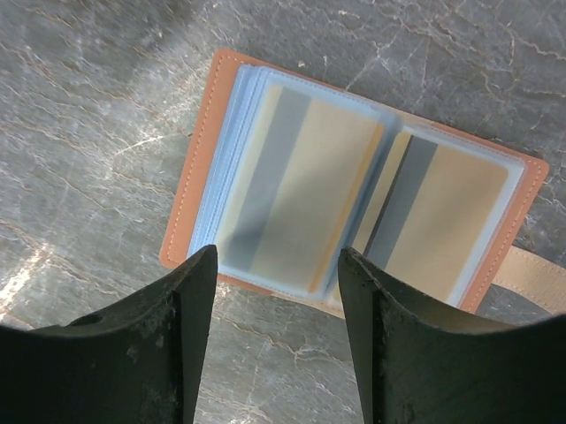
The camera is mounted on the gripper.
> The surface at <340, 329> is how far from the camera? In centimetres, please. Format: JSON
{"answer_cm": 18.5}
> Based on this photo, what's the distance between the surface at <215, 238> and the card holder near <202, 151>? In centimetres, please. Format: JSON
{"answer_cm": 4.1}
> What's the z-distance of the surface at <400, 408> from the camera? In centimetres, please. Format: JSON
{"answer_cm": 7.7}
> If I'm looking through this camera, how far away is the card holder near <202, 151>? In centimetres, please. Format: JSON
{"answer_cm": 15.9}
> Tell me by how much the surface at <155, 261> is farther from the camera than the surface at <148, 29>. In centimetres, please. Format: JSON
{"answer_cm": 2.6}
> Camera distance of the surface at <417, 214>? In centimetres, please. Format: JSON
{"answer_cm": 16.0}
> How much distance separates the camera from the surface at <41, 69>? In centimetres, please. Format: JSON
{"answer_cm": 15.7}
